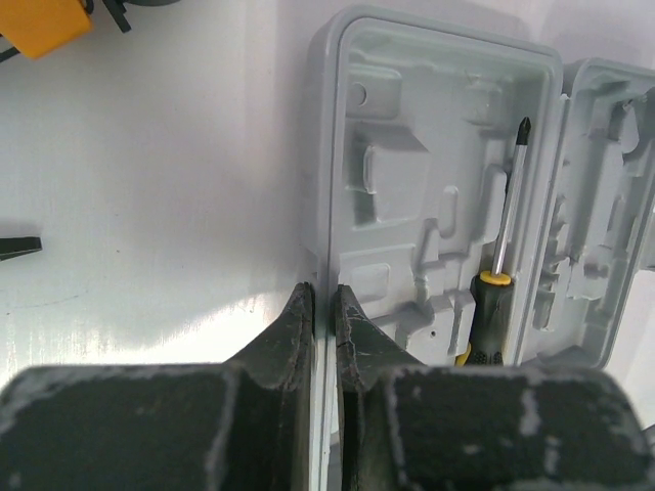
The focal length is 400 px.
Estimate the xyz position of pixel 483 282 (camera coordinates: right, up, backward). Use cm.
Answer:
(7.3, -1.8, -19.0)

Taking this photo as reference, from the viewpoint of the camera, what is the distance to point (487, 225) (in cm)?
18.3

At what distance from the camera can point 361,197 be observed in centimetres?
14.9

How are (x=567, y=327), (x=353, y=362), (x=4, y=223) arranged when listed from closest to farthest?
(x=353, y=362) < (x=4, y=223) < (x=567, y=327)

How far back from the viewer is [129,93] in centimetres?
11.2

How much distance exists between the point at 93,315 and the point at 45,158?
0.160ft

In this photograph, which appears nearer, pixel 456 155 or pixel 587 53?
pixel 456 155

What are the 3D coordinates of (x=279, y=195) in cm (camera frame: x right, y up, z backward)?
(-1.8, 1.8, -14.5)

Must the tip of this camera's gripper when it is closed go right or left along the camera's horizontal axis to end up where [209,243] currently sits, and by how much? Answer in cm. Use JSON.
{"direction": "left", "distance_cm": 3.9}

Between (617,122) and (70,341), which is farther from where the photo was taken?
(617,122)

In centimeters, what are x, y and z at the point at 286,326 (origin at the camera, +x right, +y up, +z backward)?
(-1.1, -2.1, -10.2)

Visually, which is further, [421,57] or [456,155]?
[456,155]

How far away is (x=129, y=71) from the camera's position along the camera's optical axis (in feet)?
0.364

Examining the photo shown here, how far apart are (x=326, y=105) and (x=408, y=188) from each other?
45mm

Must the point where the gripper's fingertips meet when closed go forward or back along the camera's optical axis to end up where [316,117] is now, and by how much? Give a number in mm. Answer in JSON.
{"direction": "back", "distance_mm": 23}

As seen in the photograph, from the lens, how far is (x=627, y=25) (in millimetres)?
228

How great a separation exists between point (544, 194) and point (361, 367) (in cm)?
15.7

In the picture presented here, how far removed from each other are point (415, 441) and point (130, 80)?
119 millimetres

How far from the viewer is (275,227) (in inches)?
5.83

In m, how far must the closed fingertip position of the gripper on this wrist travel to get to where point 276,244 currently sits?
0.026

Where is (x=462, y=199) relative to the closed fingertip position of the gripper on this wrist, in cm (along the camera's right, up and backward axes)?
(6.1, 3.9, -3.0)

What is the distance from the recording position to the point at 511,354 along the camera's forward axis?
0.679 feet

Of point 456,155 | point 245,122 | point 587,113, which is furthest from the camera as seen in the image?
point 587,113

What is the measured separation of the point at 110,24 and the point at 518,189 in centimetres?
16.7

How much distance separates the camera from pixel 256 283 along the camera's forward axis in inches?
5.91

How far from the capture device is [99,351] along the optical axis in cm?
12.7
